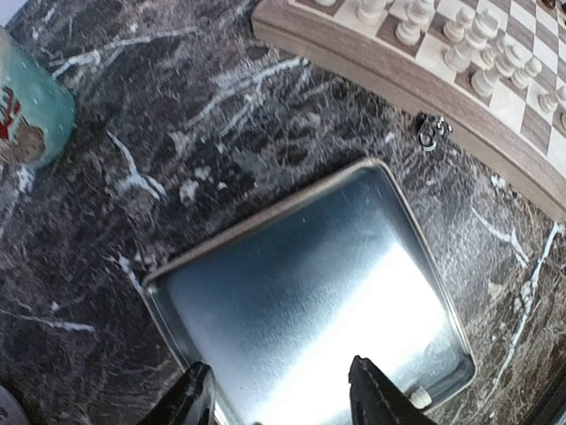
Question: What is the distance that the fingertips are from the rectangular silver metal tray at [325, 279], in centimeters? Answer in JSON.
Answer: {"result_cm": 9.2}

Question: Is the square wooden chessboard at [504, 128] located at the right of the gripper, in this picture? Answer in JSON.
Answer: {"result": true}

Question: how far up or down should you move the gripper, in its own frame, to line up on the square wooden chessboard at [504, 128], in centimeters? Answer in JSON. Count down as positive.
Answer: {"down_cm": -7.4}

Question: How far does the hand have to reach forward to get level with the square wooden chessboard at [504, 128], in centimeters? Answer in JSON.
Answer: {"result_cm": 10.8}

